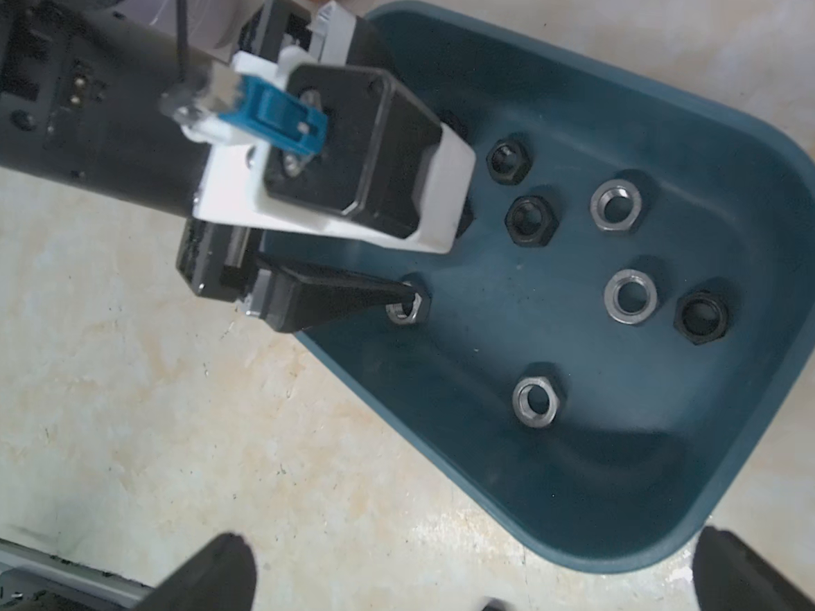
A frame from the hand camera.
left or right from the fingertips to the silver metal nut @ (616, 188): right
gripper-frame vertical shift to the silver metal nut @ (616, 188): 2 centimeters up
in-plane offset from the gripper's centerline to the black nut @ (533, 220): 3 centimeters to the right, 0 centimeters up
